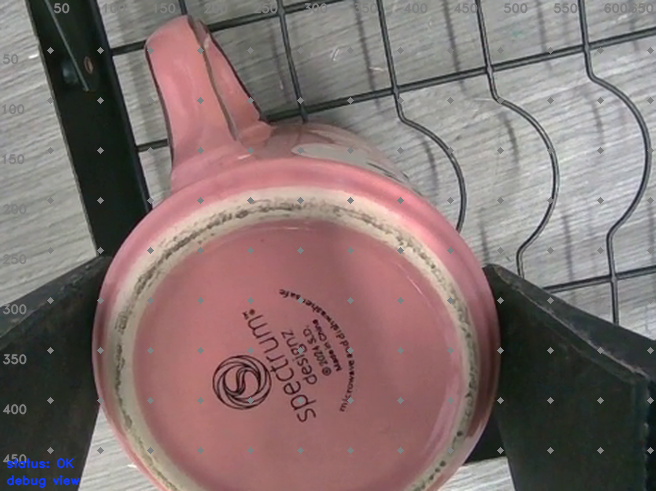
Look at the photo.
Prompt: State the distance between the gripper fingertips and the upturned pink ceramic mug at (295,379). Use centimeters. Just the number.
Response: 3.1

